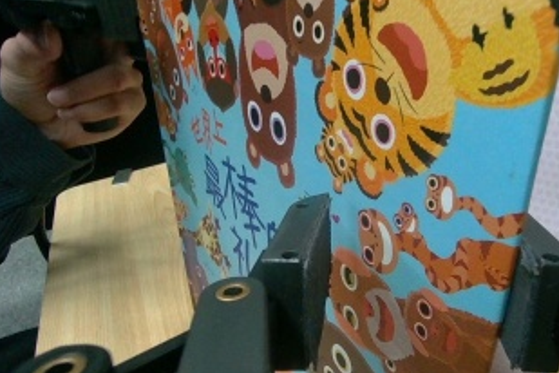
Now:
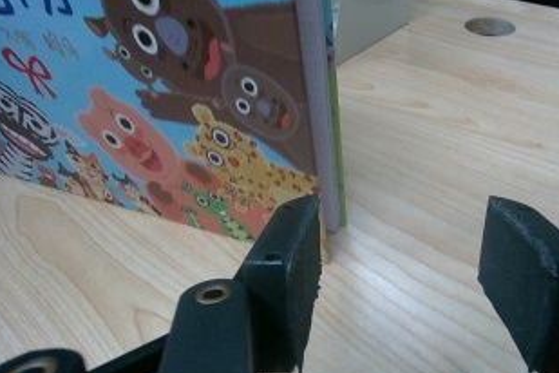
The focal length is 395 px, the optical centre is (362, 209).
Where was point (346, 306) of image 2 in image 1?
out of view
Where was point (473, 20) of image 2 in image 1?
out of view
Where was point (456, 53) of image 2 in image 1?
out of view
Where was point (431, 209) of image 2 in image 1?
out of view
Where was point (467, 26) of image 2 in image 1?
out of view
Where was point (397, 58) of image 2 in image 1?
out of view
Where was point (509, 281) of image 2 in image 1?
on the gripper
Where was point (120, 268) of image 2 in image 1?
out of view
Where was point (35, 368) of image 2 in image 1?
on the gripper
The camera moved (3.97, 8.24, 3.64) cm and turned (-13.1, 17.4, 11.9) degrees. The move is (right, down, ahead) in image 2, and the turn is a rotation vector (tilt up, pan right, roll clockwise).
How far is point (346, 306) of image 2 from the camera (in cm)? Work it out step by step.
Match in image 1: out of view, so can't triangulate
Depth ~ 17.8 cm
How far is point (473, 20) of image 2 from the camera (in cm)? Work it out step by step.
Match in image 1: out of view, so can't triangulate
Depth ~ 40.6 cm
